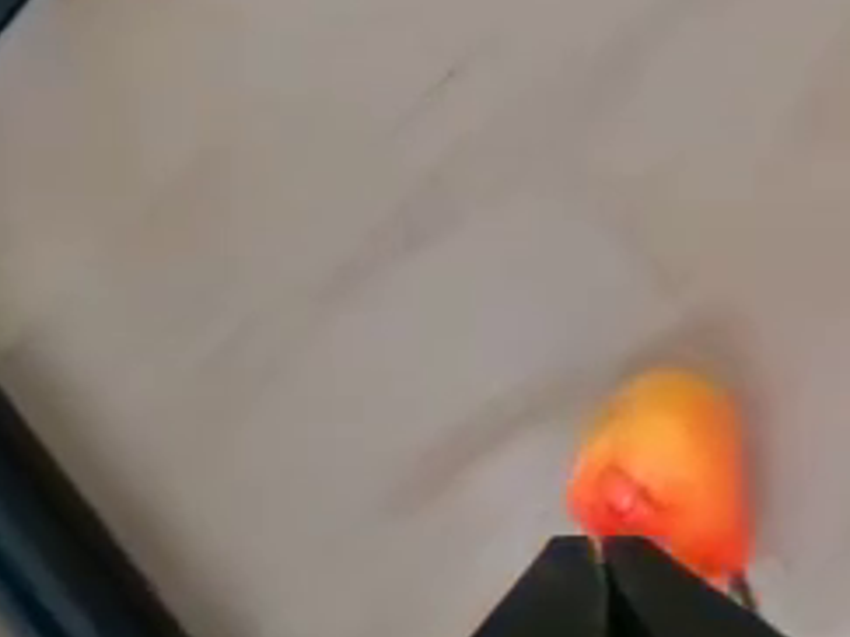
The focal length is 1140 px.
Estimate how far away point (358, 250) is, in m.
0.210
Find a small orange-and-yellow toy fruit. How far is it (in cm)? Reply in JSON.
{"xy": [659, 481], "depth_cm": 17.9}
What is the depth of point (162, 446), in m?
0.234
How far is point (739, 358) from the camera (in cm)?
19.3
